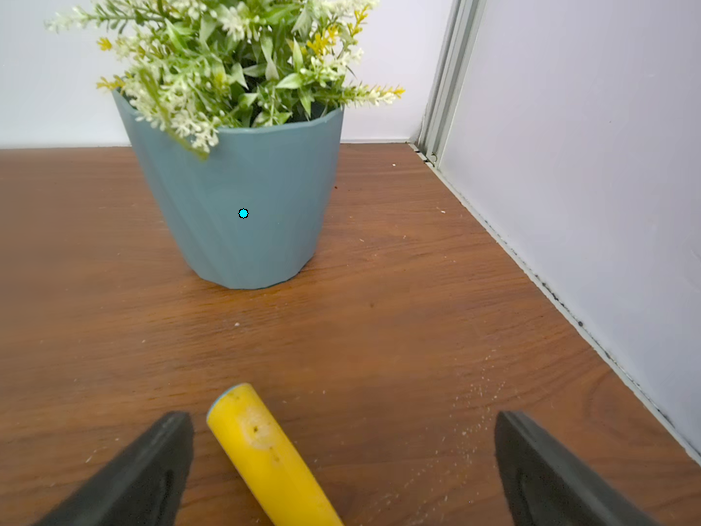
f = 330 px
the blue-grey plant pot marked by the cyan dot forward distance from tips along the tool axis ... 11.7 cm.
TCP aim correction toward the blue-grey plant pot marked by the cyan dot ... Left 5.1 cm, then up 1.7 cm.
